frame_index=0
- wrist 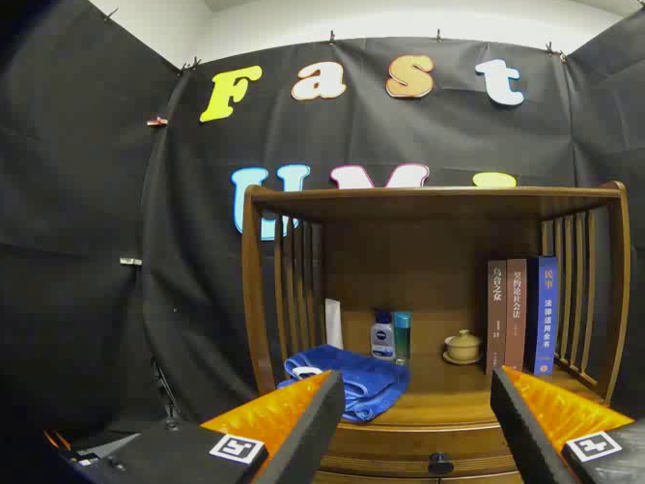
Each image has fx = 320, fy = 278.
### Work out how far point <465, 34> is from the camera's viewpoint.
~1.140 m

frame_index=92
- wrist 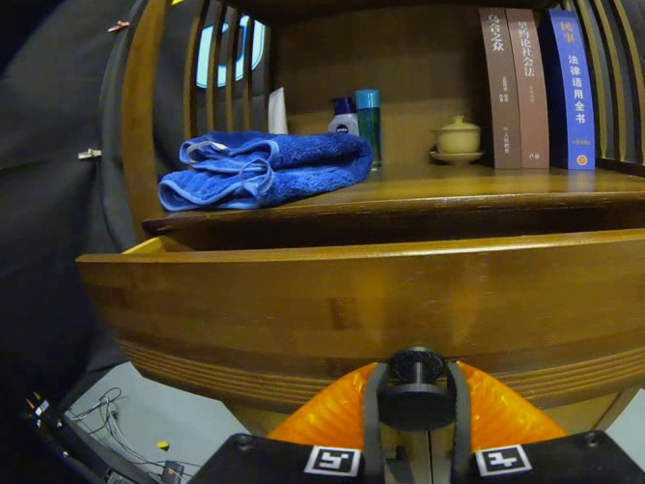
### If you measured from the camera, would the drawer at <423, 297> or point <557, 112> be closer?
the drawer at <423, 297>

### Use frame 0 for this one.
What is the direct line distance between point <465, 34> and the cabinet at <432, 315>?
~1.526 m

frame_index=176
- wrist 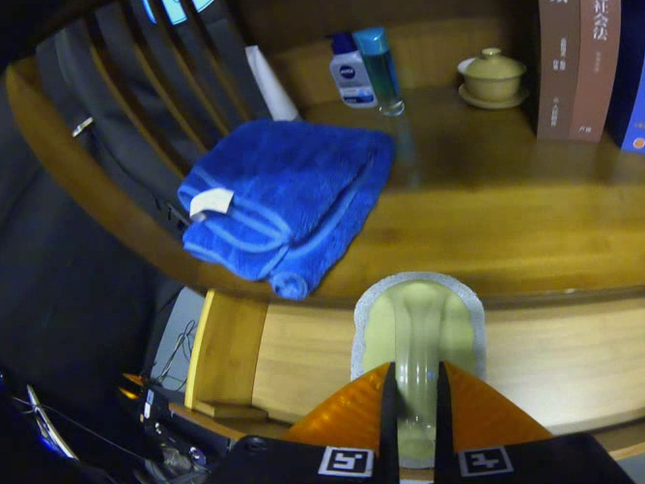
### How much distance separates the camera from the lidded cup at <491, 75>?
~0.265 m

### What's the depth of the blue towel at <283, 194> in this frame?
~0.251 m

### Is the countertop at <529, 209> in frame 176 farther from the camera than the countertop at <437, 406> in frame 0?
nope

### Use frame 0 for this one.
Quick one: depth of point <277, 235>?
~0.570 m

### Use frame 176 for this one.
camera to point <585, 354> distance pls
~0.208 m

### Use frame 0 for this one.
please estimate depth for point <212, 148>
~1.293 m

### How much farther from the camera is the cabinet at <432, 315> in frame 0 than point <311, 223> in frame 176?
0.449 m

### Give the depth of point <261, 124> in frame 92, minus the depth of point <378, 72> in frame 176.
0.169 m

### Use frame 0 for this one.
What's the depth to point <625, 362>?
~0.602 m

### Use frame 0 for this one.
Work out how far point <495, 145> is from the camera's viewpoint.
~1.039 m

